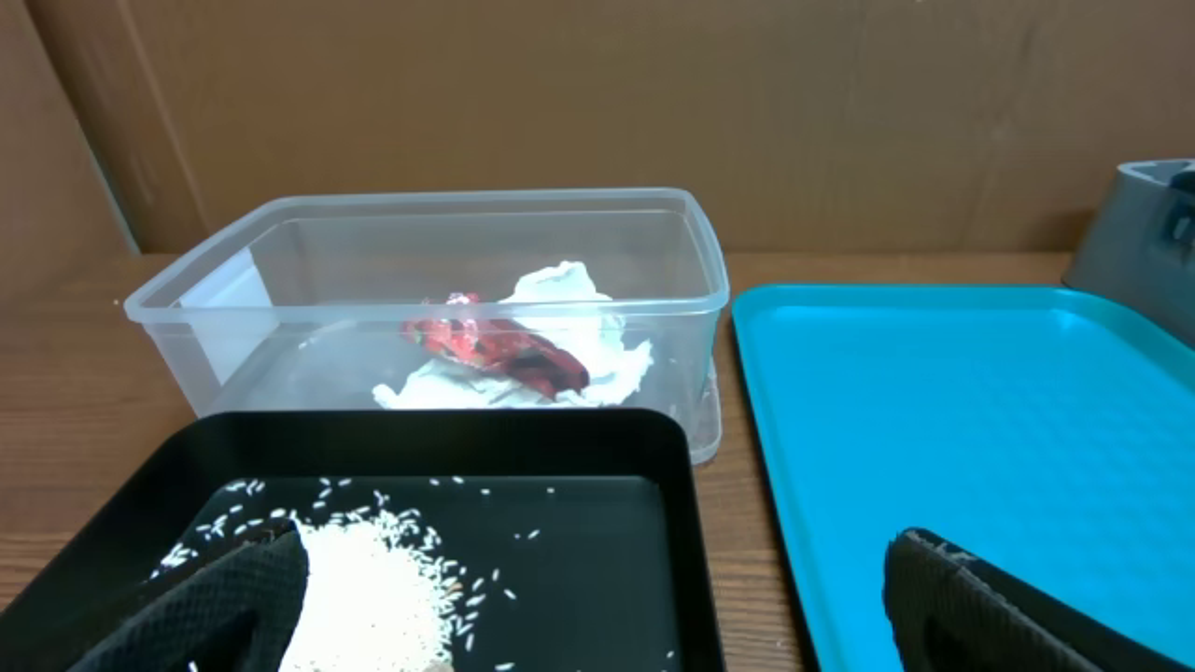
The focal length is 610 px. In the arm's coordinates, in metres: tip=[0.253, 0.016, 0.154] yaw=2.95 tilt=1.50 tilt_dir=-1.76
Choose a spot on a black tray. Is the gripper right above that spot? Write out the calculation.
Black tray: pixel (611, 609)
Spot straight below the gripper: below the image
Offset right in the image ≈ 0.003 m
Offset up in the image ≈ 0.105 m
Image right, in the arm's axes = (cos(yaw), sin(yaw)) = (cos(2.95), sin(2.95)) = (-0.982, 0.190)
Image up, in the arm's axes = (-sin(yaw), cos(yaw)) = (-0.190, -0.982)
Move = offset right × image right + offset up × image up = 0.003 × (-0.982, 0.190) + 0.105 × (-0.190, -0.982) = (-0.023, -0.103) m
New position = tip + move = (0.253, 0.016) + (-0.023, -0.103) = (0.230, -0.087) m
Length of the move = √((-0.023)² + (-0.103)²) = 0.106 m
Lined up (within 0.02 m)? 0.106 ≥ 0.02, so no
